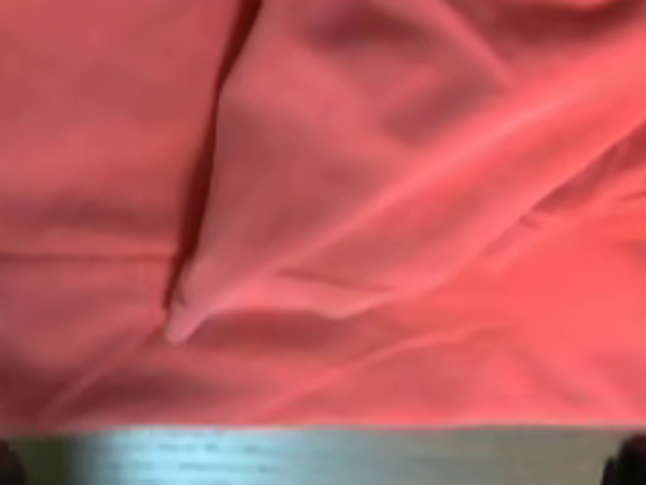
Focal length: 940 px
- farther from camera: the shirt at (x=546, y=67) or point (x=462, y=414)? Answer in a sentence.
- Between the shirt at (x=546, y=67) and point (x=462, y=414), the object deeper in the scene is point (x=462, y=414).
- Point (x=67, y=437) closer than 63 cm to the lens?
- Yes
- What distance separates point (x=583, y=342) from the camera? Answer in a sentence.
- The image puts point (x=583, y=342) at a depth of 32.5 cm.
